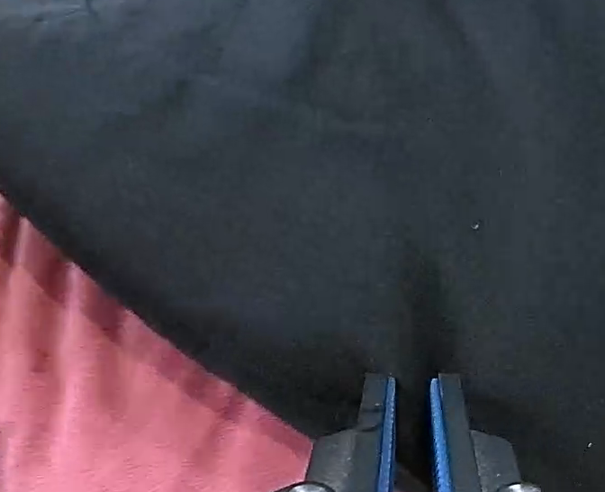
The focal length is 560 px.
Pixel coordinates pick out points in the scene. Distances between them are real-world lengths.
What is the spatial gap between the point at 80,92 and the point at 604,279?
0.155 meters

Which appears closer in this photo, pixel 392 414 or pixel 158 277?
pixel 392 414

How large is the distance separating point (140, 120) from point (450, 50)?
0.088 meters

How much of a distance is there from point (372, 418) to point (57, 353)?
11.8cm

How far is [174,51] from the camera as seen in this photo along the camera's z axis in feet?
0.523

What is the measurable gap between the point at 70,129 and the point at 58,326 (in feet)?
0.208

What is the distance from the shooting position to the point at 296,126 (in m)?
0.139

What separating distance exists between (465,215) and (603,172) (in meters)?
0.034

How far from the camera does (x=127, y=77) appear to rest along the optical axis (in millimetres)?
159

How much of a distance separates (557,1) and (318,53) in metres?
0.069

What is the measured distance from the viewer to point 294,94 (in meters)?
0.144

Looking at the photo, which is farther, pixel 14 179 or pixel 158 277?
pixel 14 179

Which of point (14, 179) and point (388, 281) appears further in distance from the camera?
point (14, 179)

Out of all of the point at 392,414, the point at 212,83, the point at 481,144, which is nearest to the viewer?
the point at 392,414

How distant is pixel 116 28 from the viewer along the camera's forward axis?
170 millimetres

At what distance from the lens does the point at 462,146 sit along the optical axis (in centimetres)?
12.4

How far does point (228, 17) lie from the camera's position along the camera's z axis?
161mm

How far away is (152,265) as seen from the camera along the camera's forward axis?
0.136 m

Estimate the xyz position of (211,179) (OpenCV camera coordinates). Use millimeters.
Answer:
(-23, -17, 139)

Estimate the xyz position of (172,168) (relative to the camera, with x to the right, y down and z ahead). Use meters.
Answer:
(-0.035, -0.020, 0.143)

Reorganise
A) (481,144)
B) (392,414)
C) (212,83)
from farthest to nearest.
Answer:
(212,83) > (481,144) > (392,414)

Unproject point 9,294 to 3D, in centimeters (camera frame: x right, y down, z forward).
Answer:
(-10.9, 1.7, 18.3)

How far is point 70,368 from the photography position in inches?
6.40
